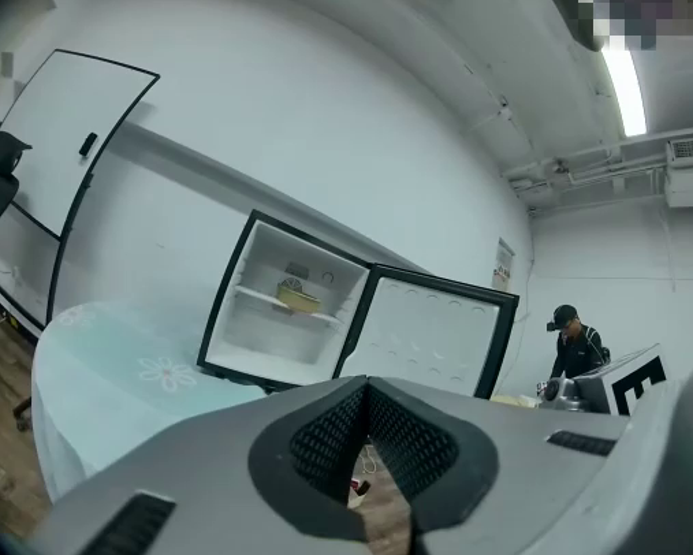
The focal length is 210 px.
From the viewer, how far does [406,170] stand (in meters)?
1.289

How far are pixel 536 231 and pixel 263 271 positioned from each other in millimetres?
3144

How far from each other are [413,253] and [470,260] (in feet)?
2.128

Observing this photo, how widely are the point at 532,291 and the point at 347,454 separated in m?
2.898

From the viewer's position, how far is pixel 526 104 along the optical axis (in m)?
0.981

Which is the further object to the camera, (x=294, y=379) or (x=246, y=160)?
(x=246, y=160)

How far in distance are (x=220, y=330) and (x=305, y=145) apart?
101.2 centimetres

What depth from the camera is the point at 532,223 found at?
2.101 meters

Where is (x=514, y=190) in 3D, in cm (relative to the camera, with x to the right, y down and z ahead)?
(202.4, -106.2, 190.4)

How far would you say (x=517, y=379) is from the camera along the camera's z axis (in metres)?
1.733

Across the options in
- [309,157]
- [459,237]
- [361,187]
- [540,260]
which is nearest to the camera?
[309,157]

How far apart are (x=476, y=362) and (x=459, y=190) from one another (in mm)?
1587

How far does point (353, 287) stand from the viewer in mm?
715

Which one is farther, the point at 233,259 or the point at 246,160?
the point at 246,160

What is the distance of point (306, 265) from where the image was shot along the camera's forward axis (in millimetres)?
804

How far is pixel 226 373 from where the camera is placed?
1.727ft

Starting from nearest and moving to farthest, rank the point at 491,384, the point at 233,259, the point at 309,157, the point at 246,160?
the point at 491,384
the point at 233,259
the point at 246,160
the point at 309,157

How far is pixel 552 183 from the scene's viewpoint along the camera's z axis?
150.2 centimetres

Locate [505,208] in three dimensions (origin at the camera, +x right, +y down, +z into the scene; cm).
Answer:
(171.6, -75.6, 179.4)

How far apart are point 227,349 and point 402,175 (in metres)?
1.371

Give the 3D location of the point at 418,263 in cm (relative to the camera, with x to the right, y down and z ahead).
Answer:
(49.4, -9.8, 135.0)

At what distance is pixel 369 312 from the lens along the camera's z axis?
1.963 feet
